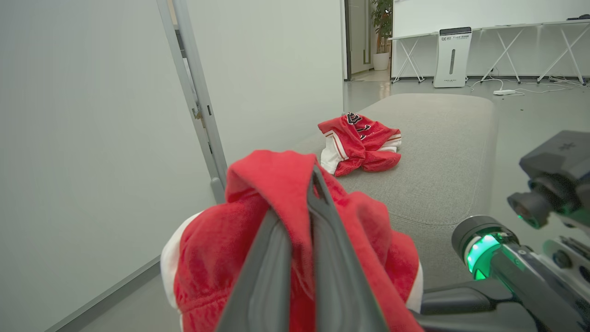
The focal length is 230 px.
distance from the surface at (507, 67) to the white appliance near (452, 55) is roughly 62.6 centimetres
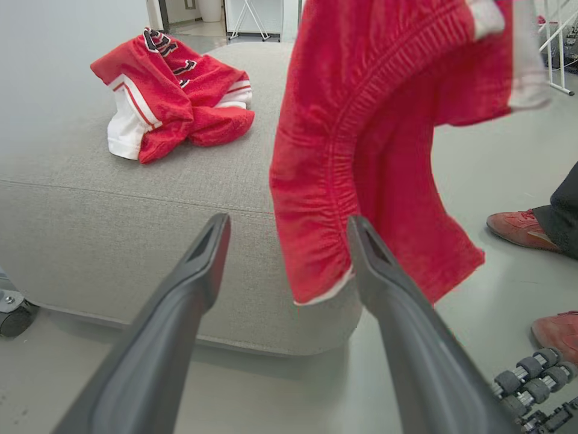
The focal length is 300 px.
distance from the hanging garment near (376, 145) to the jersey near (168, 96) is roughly 25.6 centimetres
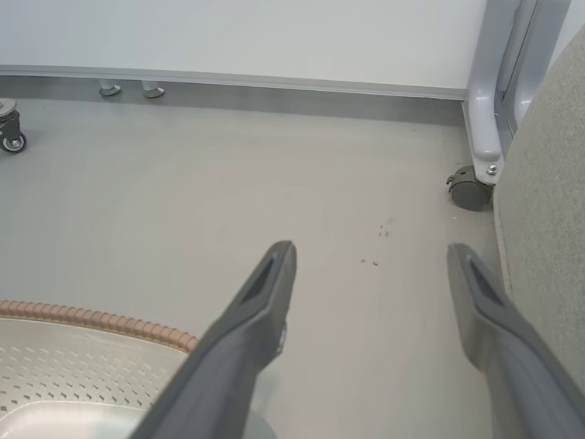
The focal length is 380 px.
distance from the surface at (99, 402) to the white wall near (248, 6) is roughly 52.1 centimetres
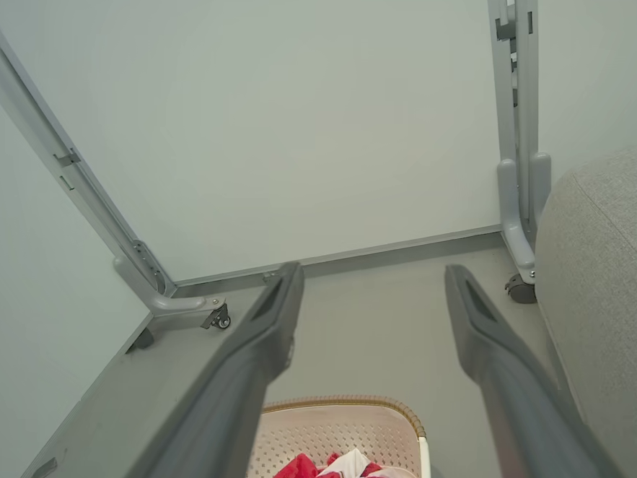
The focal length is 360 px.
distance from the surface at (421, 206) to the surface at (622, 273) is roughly 52.8 centimetres
